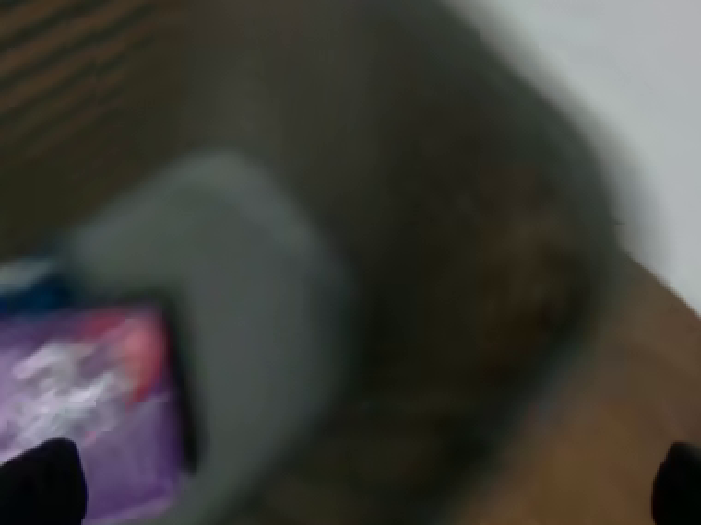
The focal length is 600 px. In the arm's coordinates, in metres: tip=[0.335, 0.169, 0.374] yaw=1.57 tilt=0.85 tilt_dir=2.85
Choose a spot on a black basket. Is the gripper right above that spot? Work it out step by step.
Black basket: pixel (23, 74)
Where the gripper would land: (203, 476)
Gap right in the picture ~ -0.110 m
Gap up in the picture ~ 0.172 m
Picture right, in the arm's axes = (cos(yaw), sin(yaw)) = (cos(1.57), sin(1.57)) = (0.001, 1.000)
Picture up, in the arm's axes = (-sin(yaw), cos(yaw)) = (-1.000, 0.001)
Move = gap right * picture right + gap up * picture up = -0.110 * (0.001, 1.000) + 0.172 * (-1.000, 0.001) = (-0.172, -0.110) m
New position = tip + move = (0.335, 0.169) + (-0.172, -0.110) = (0.163, 0.059) m
Distance to move = sqrt((-0.172)**2 + (-0.110)**2) = 0.204 m
Lined up (within 0.02 m)? 0.204 >= 0.02, so no
